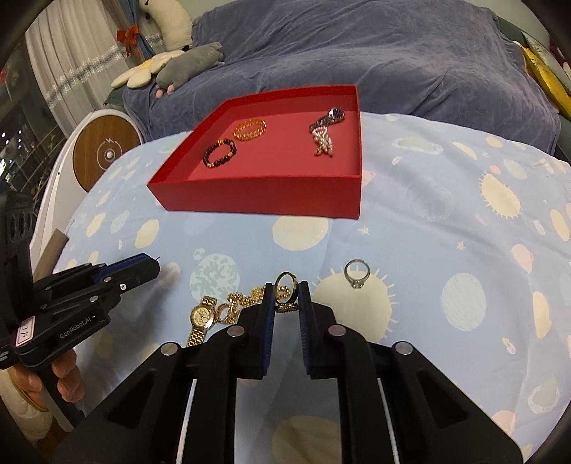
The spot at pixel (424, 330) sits 4.8 inches from the camera.
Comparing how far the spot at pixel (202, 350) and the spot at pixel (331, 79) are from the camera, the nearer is the spot at pixel (202, 350).
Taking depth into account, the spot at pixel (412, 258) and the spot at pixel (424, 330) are 2.4 inches apart.
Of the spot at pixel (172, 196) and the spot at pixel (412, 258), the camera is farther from the spot at pixel (172, 196).
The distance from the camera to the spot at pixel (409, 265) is 6.1 inches.
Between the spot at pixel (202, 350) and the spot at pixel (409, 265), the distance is 6.2 inches.
